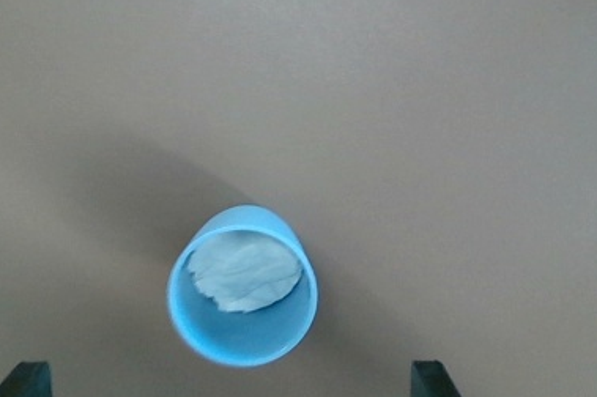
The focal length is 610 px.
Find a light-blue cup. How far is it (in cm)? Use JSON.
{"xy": [243, 341], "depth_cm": 34.9}
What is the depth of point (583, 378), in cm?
44.2
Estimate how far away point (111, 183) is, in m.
0.421
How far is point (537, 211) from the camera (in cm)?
42.7
